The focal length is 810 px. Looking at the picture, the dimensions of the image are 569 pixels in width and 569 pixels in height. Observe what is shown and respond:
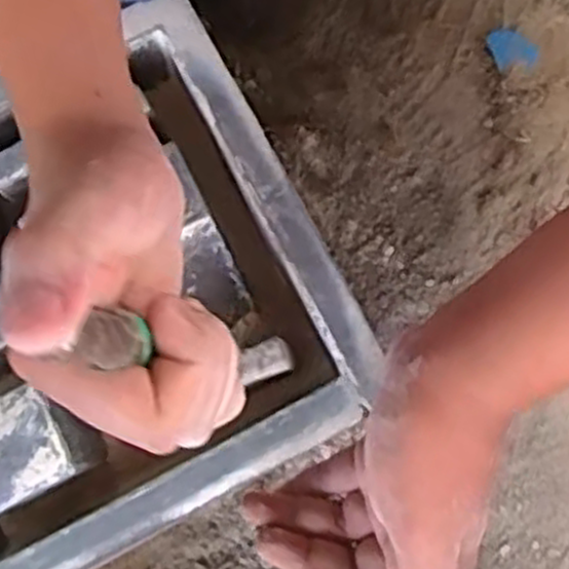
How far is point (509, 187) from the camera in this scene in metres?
0.52

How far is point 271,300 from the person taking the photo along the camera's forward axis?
46.5 cm

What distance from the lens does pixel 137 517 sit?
38.1 cm

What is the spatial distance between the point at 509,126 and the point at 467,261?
0.09 meters

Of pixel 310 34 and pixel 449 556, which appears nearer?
pixel 449 556

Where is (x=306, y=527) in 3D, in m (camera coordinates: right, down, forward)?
(0.010, 0.116, 0.415)

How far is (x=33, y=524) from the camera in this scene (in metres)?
0.45

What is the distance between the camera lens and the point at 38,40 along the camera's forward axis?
11.36 inches

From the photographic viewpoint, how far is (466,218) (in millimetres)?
514

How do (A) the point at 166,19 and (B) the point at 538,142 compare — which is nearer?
(A) the point at 166,19

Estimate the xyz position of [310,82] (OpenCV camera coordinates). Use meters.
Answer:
(0.018, -0.135, 0.529)

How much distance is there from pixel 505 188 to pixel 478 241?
0.04 m

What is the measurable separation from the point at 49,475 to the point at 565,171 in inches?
14.13

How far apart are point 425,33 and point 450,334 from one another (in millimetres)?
263

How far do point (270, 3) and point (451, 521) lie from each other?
36.3 centimetres

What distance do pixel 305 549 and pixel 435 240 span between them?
8.08 inches

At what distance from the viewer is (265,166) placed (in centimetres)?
40.2

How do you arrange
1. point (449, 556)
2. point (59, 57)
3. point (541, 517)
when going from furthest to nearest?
1. point (541, 517)
2. point (449, 556)
3. point (59, 57)

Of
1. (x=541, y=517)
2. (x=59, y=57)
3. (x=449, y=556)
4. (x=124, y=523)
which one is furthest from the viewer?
(x=541, y=517)

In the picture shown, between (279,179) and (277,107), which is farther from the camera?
(277,107)

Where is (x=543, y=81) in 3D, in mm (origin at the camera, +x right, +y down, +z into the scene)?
(169, -133, 526)

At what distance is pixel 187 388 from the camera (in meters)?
0.26

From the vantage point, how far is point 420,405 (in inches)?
13.55
